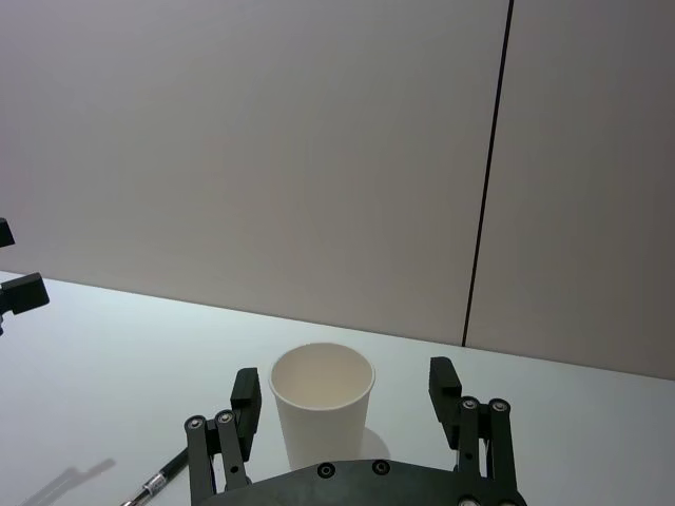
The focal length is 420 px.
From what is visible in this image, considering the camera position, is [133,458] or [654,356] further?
[654,356]

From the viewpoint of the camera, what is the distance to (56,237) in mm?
725

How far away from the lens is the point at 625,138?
0.411 m

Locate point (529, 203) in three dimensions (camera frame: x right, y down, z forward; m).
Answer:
(0.219, -0.056, 0.466)

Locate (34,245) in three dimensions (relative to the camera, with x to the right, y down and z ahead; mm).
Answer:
(-551, -15, 752)

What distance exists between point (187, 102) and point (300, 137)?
16.2 centimetres

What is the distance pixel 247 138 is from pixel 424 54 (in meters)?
0.240

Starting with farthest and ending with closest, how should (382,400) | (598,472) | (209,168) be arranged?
(209,168) > (382,400) > (598,472)

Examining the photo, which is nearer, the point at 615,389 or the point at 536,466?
the point at 536,466

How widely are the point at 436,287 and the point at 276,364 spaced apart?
0.264 meters

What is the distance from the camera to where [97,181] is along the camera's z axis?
643mm

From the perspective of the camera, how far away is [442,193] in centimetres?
49.1

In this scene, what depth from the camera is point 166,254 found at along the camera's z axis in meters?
0.664

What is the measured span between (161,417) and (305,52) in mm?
449

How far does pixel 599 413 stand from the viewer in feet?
1.508

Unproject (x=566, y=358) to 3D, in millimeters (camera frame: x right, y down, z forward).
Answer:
(298, 136, 532)

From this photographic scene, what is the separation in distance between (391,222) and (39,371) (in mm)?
501

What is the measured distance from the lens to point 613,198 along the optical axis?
438 millimetres

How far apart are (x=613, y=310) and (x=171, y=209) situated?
0.606 meters

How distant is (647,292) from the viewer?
0.468m

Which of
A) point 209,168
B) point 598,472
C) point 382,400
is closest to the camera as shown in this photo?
point 598,472

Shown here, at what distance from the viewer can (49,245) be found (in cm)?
73.9
